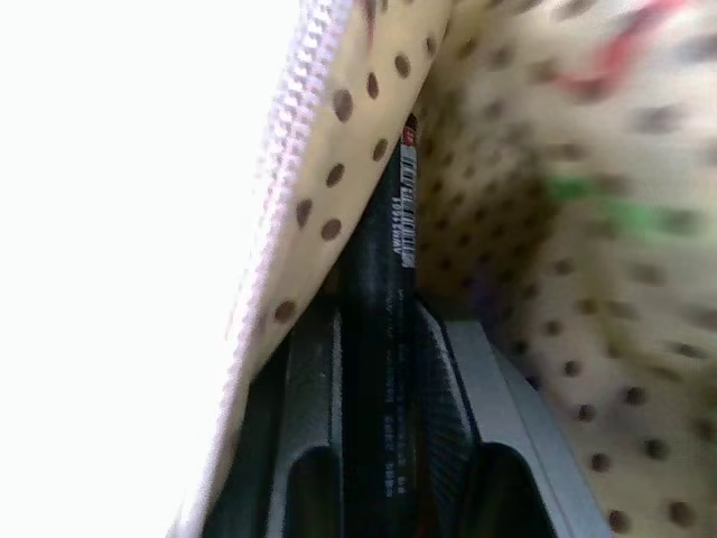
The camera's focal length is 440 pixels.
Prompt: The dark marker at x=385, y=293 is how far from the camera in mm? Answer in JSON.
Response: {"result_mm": 85}

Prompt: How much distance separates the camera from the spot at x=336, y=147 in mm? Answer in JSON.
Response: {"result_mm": 68}

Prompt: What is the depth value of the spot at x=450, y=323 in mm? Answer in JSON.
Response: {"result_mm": 77}

